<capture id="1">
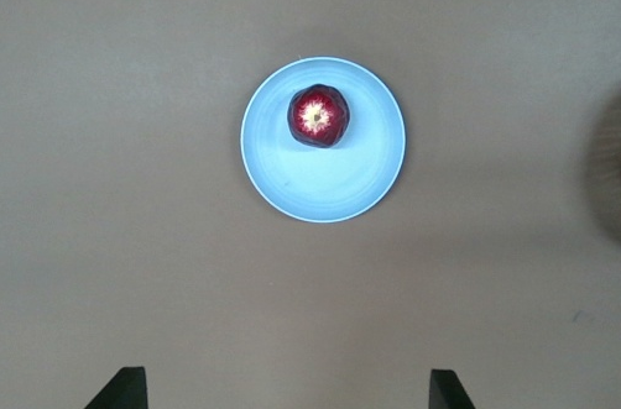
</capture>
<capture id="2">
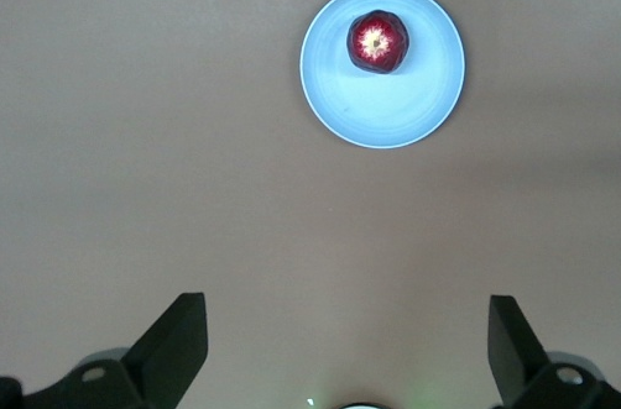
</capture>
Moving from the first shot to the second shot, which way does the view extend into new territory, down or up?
down
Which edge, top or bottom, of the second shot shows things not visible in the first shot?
bottom
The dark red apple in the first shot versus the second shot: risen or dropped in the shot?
dropped
